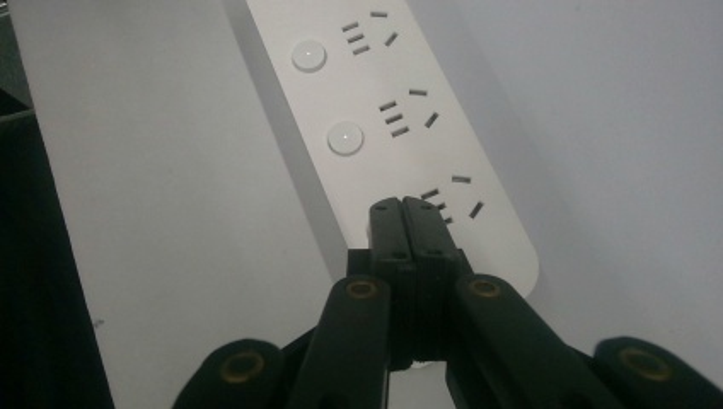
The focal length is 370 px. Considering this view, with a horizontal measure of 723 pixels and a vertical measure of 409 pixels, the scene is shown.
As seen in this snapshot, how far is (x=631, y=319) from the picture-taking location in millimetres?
169

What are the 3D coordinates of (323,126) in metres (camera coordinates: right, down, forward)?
(-0.016, -0.033, 0.159)

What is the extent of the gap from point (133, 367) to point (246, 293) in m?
0.061

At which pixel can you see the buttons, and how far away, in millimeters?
[343, 137], 156 millimeters

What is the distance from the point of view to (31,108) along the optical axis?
0.206 meters

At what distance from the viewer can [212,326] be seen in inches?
6.83

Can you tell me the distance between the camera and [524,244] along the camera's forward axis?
145 mm

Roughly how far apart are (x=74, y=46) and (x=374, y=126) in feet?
0.598

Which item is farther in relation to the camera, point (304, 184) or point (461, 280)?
point (304, 184)

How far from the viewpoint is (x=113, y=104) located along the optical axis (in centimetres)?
19.8

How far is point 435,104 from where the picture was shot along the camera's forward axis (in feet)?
0.519

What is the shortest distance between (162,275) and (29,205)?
8.6 centimetres

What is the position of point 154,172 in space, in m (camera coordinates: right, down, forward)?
(-0.106, -0.016, 0.190)

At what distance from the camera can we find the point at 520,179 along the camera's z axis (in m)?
0.183

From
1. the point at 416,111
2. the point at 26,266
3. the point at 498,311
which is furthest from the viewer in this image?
the point at 26,266

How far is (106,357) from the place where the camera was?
0.172 m

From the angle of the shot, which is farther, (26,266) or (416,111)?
(26,266)

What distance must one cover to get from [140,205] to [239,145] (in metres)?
0.058
